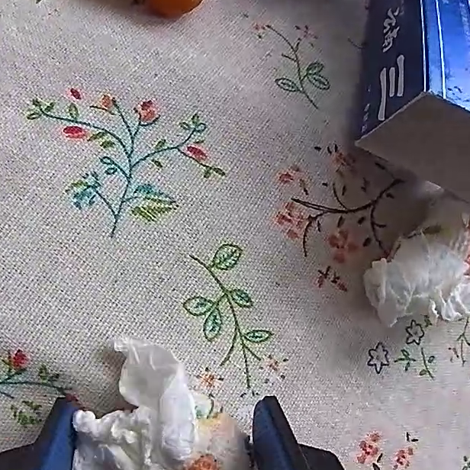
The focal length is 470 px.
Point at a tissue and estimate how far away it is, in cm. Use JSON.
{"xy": [178, 456], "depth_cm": 10.4}
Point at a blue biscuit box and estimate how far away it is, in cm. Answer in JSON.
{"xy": [462, 105], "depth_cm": 9.9}
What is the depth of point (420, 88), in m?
0.103
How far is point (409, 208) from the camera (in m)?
0.153
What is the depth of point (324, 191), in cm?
14.4
